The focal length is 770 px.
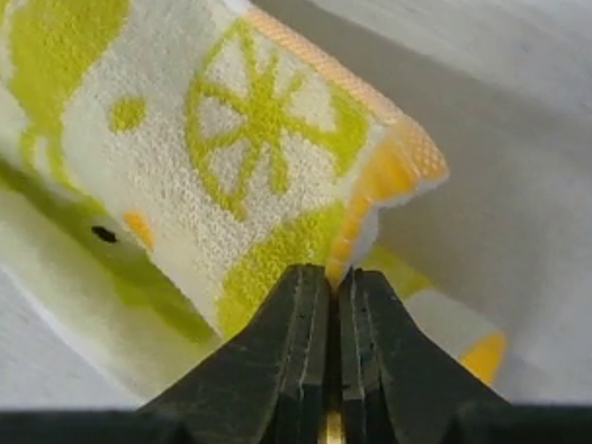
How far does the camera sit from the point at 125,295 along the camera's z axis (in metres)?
0.25

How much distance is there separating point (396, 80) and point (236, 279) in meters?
0.07

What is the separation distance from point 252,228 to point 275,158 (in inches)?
0.65

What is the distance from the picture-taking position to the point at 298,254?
159 millimetres

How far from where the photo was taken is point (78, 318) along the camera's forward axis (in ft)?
0.85

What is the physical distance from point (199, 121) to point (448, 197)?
0.08 m

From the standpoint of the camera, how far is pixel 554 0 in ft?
0.58

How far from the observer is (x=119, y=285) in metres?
0.25

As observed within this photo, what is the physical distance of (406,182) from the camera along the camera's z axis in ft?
0.48

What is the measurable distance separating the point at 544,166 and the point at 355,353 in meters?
0.12

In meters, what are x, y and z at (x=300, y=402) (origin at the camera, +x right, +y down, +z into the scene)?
(0.001, 0.020, 0.085)

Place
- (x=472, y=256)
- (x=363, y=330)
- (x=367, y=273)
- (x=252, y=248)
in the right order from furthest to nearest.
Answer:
1. (x=472, y=256)
2. (x=252, y=248)
3. (x=367, y=273)
4. (x=363, y=330)

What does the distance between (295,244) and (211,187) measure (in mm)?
24

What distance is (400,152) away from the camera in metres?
0.14

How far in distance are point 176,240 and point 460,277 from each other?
3.40 inches

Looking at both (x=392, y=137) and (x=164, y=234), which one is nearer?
(x=392, y=137)

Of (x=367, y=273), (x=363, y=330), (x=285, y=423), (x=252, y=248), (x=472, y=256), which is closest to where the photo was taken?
(x=285, y=423)

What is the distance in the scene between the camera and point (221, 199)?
0.555 ft

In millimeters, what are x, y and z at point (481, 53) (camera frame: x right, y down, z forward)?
(47, -42, 188)

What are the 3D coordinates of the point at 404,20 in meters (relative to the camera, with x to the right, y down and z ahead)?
(0.028, -0.051, 0.192)

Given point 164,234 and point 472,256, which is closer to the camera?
point 164,234

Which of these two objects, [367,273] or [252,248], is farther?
[252,248]

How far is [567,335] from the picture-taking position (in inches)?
8.47
